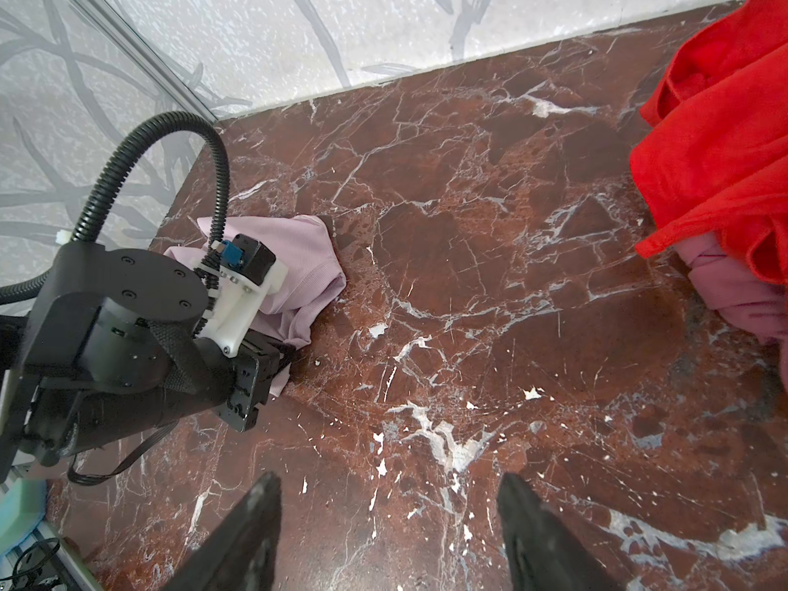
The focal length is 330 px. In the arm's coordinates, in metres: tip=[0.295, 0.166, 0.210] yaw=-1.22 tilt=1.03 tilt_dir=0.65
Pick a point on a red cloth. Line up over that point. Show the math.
Red cloth: at (750, 165)
Going straight down, the gripper lands at: (495, 487)
Error right in the image ≈ 0.179 m
Error up in the image ≈ 0.152 m
Image right, in the arm's axes = (cos(yaw), sin(yaw)) = (cos(-1.22), sin(-1.22)) = (0.344, -0.939)
Image up, in the arm's axes = (-sin(yaw), cos(yaw)) = (0.939, 0.344)
Move = error right × image right + error up × image up = 0.179 × (0.344, -0.939) + 0.152 × (0.939, 0.344) = (0.204, -0.116) m
Goal = tip + move = (0.295, 0.166) + (0.204, -0.116) = (0.499, 0.050) m
Distance to move = √(0.204² + (-0.116)²) = 0.235 m
Lined up before moving (within 0.02 m)? 0.235 ≥ 0.02, so no
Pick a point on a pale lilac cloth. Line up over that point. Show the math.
Pale lilac cloth: at (297, 239)
Going straight down, the gripper lands at: (495, 487)
Error right in the image ≈ -0.187 m
Error up in the image ≈ 0.251 m
Image right, in the arm's axes = (cos(yaw), sin(yaw)) = (cos(-1.22), sin(-1.22)) = (0.344, -0.939)
Image up, in the arm's axes = (-sin(yaw), cos(yaw)) = (0.939, 0.344)
Move = error right × image right + error up × image up = -0.187 × (0.344, -0.939) + 0.251 × (0.939, 0.344) = (0.171, 0.262) m
Goal = tip + move = (0.295, 0.166) + (0.171, 0.262) = (0.466, 0.428) m
Distance to move = √(0.171² + 0.262²) = 0.313 m
Lined up before moving (within 0.02 m)? 0.313 ≥ 0.02, so no
